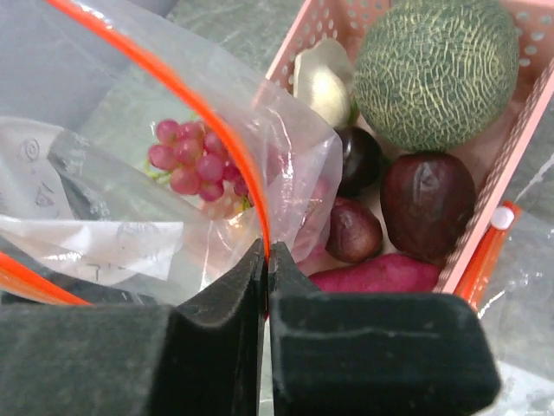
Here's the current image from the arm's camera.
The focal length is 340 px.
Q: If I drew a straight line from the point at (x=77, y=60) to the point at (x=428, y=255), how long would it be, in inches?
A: approximately 20.8 in
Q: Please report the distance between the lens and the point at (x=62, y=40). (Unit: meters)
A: approximately 0.457 m
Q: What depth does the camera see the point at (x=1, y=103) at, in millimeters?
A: approximately 463 mm
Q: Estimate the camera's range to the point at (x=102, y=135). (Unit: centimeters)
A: approximately 49.8 cm
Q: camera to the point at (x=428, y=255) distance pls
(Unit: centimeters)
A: approximately 26.4 cm
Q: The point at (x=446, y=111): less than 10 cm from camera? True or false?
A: false
